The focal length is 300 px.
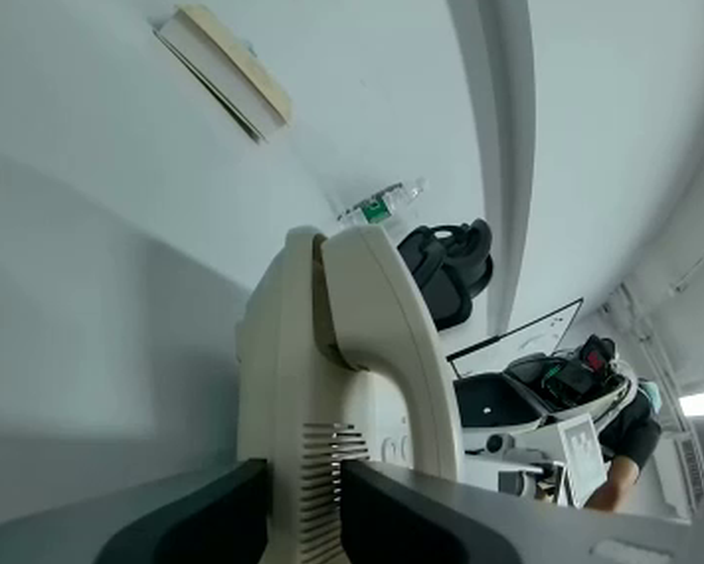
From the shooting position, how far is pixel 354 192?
43.21 inches

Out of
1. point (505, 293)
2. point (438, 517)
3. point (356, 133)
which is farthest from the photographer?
point (505, 293)

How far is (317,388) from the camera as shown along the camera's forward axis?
10.2 cm

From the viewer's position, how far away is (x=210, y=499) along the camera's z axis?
0.057 meters

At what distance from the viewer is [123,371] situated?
0.100 meters

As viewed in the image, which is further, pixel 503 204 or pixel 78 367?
pixel 503 204

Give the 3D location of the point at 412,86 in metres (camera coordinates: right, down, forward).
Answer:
(0.196, -0.596, 0.855)

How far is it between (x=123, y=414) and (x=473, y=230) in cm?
89.4

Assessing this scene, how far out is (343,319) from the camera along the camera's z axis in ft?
0.370

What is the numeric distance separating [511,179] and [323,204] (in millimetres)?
1033

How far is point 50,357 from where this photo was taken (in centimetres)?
7.2

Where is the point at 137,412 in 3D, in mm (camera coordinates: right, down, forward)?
(-89, 53, 97)

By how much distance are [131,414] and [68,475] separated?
3.7cm

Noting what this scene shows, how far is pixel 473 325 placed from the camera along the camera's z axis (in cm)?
254.0

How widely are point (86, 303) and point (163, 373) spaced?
0.159 ft

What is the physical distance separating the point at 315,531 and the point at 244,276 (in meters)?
0.197

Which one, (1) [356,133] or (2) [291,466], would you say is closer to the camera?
(2) [291,466]

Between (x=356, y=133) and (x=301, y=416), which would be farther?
(x=356, y=133)

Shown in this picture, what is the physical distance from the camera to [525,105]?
91.6 centimetres

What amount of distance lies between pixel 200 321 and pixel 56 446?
0.107 metres

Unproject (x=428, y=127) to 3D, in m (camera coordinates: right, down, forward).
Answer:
(0.267, -0.526, 0.989)

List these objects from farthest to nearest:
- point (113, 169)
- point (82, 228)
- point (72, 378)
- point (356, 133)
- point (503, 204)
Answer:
point (503, 204) → point (356, 133) → point (113, 169) → point (82, 228) → point (72, 378)

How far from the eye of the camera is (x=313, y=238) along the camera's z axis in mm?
122
